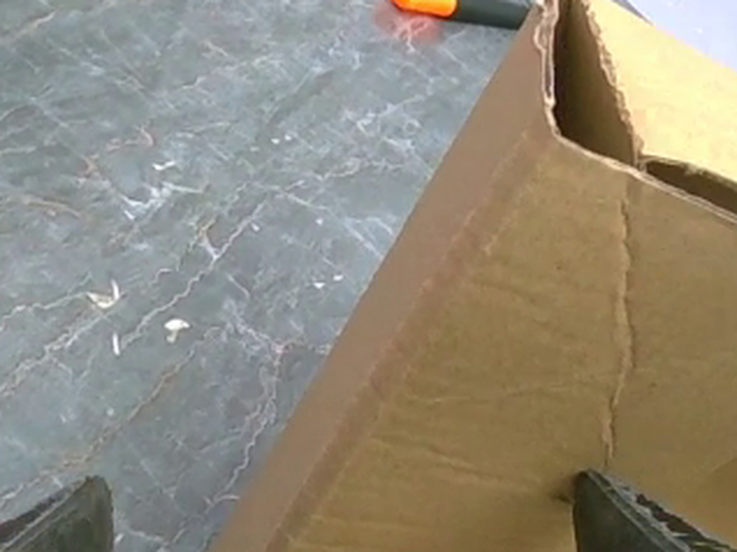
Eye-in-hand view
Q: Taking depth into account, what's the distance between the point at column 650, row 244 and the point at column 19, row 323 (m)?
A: ~0.216 metres
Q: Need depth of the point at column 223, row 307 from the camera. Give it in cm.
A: ~31.7 centimetres
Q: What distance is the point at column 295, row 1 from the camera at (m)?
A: ~0.471 metres
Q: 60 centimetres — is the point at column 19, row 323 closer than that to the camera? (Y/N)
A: Y
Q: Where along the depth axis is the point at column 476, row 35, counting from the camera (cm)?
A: ~53.6 centimetres
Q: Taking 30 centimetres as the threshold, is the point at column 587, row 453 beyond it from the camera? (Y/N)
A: N
